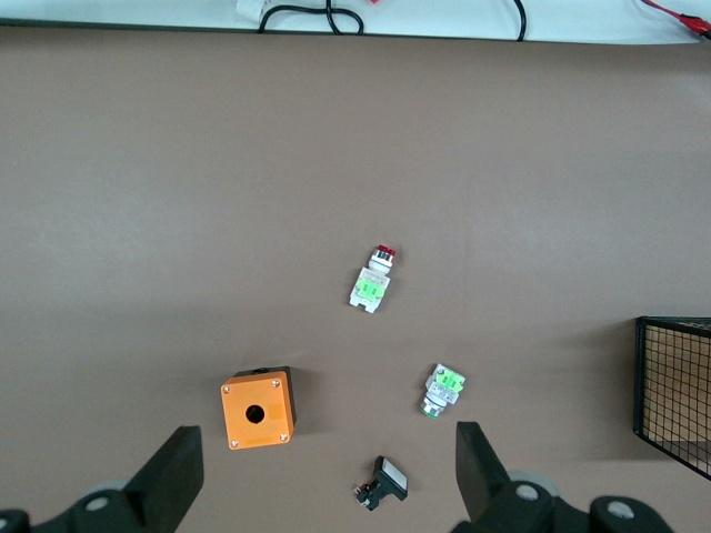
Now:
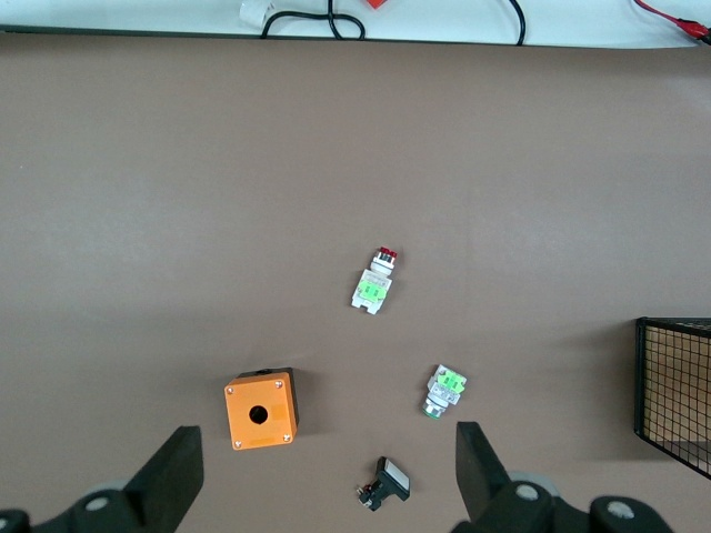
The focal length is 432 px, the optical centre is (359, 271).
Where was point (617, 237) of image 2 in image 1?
[617, 235]
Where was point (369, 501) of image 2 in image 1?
[366, 500]
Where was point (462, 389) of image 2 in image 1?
[461, 388]
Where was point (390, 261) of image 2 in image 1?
[388, 259]
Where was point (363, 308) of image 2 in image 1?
[361, 306]
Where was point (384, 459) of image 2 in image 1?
[382, 458]
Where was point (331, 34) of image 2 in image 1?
[329, 29]
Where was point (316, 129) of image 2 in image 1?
[313, 125]
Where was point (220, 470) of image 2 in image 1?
[217, 469]
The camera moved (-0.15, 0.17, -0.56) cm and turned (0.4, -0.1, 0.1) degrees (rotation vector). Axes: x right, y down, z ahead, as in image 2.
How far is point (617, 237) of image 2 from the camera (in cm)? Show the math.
In image 1: (617, 235)
Lens distortion: small
Without the rotation = (617, 235) rotated by (-0.4, 0.1, -0.1) degrees = (618, 238)
Disparity in x = 618 − 617 = 1 px, too small to triangulate
Estimated depth ≈ 56.4 cm
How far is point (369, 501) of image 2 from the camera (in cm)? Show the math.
In image 1: (366, 500)
Lens distortion: small
Without the rotation = (366, 500) rotated by (-0.4, 0.1, -0.1) degrees = (367, 504)
Disparity in y = 504 − 501 = 3 px, too small to triangulate
Estimated depth ≈ 54.8 cm
